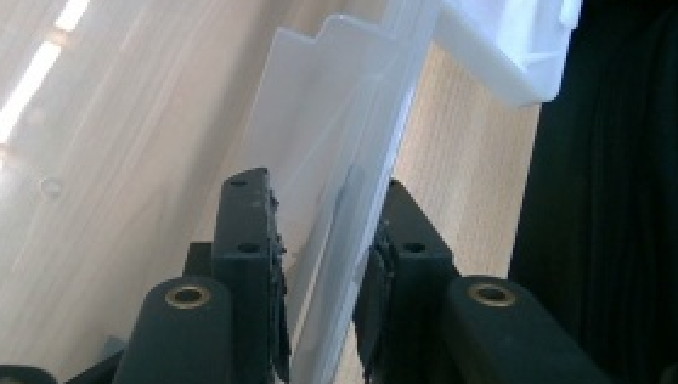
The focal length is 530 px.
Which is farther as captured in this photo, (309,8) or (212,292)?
(309,8)

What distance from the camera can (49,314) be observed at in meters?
0.15

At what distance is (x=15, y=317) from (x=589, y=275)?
0.21 m

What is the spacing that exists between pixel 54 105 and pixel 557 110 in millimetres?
220

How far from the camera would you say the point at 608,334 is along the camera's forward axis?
8.44 inches

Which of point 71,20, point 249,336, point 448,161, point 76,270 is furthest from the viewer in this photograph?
point 448,161

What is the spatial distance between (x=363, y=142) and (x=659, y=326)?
0.17m

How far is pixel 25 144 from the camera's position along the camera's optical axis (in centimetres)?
16.0

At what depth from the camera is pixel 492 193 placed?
0.685 feet

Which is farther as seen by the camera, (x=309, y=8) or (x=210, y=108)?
(x=309, y=8)

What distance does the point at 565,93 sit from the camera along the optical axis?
272 millimetres

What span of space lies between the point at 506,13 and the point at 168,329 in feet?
0.39

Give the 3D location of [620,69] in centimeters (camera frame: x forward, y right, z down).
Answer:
(26.8, 13.0, -5.7)

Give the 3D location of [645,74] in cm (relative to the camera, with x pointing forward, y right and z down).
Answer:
(25.9, 13.5, -5.2)

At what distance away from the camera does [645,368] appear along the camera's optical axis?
204mm

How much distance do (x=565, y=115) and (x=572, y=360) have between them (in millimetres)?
220

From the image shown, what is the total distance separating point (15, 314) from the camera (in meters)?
0.14

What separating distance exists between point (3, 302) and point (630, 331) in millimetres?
220

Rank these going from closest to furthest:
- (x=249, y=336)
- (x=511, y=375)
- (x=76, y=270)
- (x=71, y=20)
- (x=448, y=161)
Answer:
(x=511, y=375) → (x=249, y=336) → (x=76, y=270) → (x=71, y=20) → (x=448, y=161)

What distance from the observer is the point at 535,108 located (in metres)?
0.23

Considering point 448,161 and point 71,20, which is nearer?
point 71,20

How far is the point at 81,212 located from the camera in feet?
0.52

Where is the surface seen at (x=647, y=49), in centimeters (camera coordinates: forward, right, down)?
(26.8, 14.1, -6.5)
